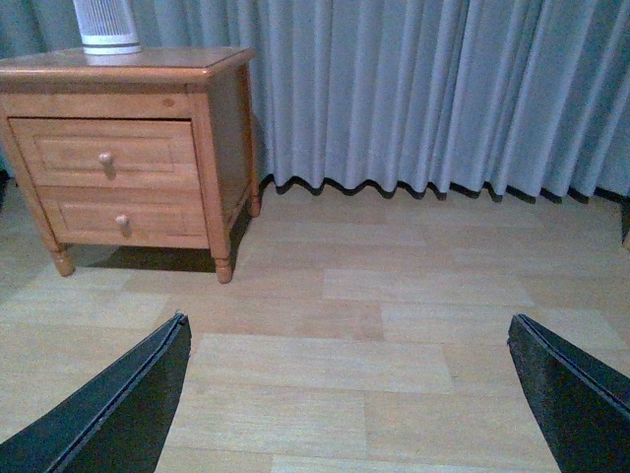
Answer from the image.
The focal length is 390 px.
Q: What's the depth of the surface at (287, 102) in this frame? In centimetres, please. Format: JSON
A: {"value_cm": 114.5}
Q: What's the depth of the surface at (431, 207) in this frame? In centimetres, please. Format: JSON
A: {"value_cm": 131.3}
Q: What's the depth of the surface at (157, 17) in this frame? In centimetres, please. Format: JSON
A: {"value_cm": 100.4}
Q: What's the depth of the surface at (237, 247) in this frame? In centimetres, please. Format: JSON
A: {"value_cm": 111.2}
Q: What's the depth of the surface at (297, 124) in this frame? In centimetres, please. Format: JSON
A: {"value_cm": 117.4}
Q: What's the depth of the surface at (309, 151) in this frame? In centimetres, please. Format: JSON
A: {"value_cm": 122.3}
